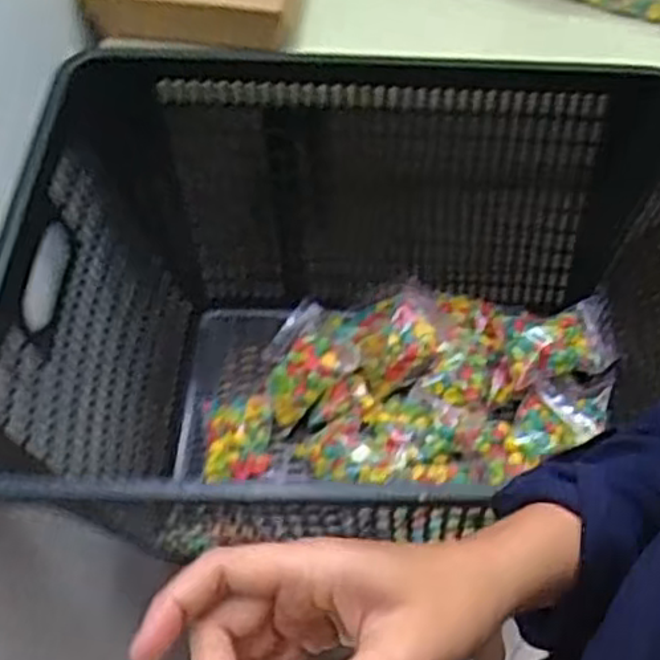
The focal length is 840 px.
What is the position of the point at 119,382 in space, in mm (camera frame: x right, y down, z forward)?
(-198, 52, 836)

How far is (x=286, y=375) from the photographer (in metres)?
0.92

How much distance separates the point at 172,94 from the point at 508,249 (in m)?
0.39

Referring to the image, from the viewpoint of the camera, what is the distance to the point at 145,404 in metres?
0.87

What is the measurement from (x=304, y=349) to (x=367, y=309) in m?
0.11

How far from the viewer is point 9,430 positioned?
2.150ft

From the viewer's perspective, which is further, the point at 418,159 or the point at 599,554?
the point at 418,159

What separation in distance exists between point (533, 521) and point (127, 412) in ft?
1.85

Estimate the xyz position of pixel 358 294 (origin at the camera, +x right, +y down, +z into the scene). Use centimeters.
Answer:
(3.6, -4.1, 101.6)

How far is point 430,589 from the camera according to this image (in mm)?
284

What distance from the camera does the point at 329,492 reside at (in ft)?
1.78

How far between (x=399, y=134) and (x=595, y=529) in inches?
22.64

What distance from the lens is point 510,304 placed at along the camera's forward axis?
3.292 ft

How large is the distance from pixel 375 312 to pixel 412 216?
11.9 centimetres

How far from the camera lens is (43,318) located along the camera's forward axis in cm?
72.6

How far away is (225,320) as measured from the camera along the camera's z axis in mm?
1019

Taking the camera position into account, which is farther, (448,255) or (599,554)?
(448,255)

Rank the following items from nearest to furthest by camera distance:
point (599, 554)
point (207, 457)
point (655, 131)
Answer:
point (599, 554) → point (655, 131) → point (207, 457)

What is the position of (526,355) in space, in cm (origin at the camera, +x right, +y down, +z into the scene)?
(20.6, 2.7, 85.8)

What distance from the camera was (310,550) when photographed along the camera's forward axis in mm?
289

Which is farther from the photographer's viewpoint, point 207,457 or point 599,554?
point 207,457

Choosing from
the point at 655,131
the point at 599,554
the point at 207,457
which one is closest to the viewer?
the point at 599,554
